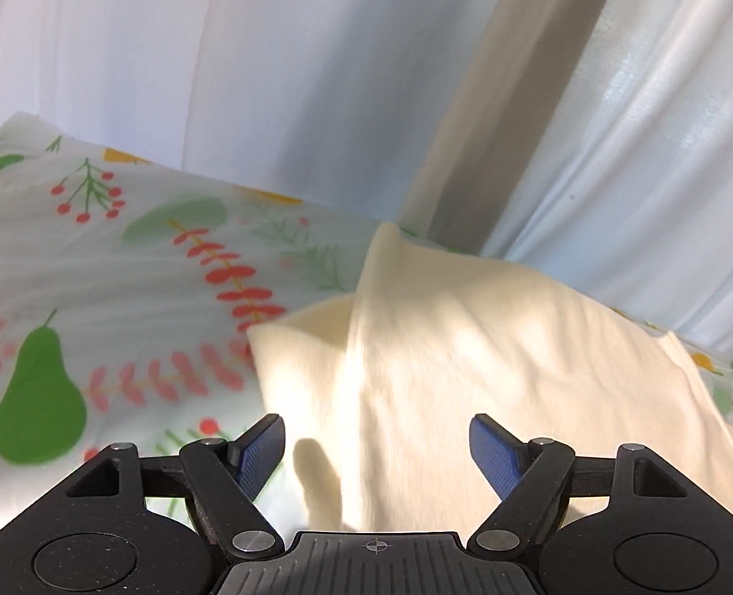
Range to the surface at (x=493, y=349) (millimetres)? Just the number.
273
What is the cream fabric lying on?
It lies on a white surface covering printed with colourful plants and fruit.
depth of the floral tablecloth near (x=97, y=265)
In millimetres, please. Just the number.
229
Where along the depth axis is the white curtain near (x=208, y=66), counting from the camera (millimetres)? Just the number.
296
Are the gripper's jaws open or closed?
They're open.
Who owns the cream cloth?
Can't tell from the photo.
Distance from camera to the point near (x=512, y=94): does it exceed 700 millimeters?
No
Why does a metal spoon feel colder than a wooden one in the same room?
Metal conducts heat away from your hand faster than wood does.
